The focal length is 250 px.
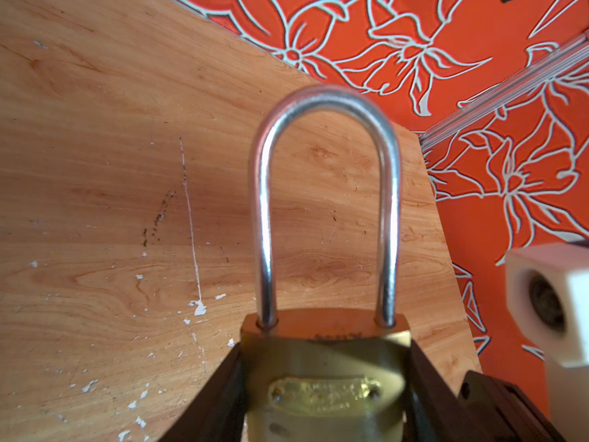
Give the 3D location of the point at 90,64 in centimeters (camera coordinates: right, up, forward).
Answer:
(-19.9, 14.4, 26.4)

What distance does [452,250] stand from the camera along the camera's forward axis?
0.619m

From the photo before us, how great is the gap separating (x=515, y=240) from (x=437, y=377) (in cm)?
62.9

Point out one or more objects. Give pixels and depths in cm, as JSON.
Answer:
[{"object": "brass padlock", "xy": [326, 390], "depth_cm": 7.9}, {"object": "long steel shackle", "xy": [326, 99], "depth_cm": 6.7}]

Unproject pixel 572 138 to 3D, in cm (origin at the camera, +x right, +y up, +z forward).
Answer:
(56.3, 15.5, 43.3)

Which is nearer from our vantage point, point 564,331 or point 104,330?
point 564,331

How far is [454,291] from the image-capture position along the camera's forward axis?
512 mm

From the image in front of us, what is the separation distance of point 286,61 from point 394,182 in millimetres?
468

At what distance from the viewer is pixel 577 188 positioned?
16.71 inches

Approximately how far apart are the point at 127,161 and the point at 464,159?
2.338ft

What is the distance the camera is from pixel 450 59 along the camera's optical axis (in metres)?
0.461

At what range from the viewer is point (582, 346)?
0.065 metres

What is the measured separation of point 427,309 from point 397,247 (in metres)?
0.451

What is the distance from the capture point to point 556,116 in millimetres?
455

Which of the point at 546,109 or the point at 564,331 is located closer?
the point at 564,331

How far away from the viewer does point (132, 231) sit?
24.2cm

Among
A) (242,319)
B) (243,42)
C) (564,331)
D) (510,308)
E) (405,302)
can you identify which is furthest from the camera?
(405,302)

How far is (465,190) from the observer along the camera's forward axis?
23.75 inches
